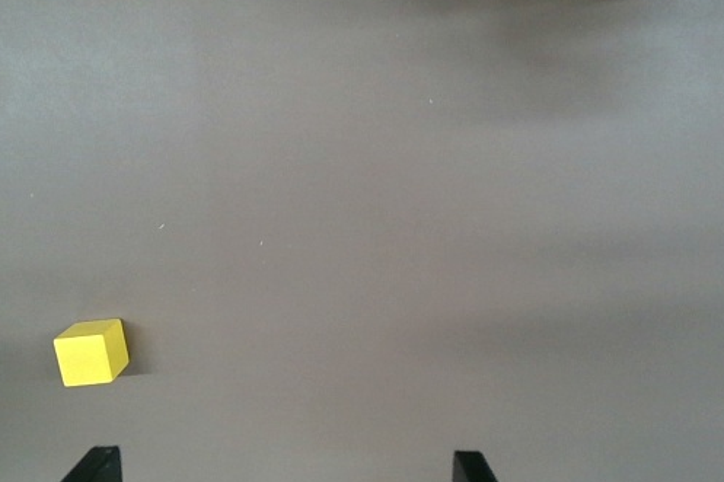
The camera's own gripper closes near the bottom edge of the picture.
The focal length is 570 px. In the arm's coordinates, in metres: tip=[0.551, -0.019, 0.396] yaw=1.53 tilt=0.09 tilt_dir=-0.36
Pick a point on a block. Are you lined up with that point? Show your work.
Block: at (91, 353)
Spot straight below the gripper: (325, 240)
Offset right in the image ≈ -0.223 m
Offset up in the image ≈ -0.097 m
Image right, in the arm's axes = (cos(yaw), sin(yaw)) = (cos(1.53), sin(1.53)) = (0.041, 0.999)
Image up, in the arm's axes = (-sin(yaw), cos(yaw)) = (-0.999, 0.041)
Move = offset right × image right + offset up × image up = -0.223 × (0.041, 0.999) + (-0.097) × (-0.999, 0.041) = (0.088, -0.227) m
Goal = tip + move = (0.551, -0.019) + (0.088, -0.227) = (0.639, -0.246) m
Distance to move = √(0.088² + (-0.227)²) = 0.243 m
Lined up (within 0.02 m)? 0.243 ≥ 0.02, so no
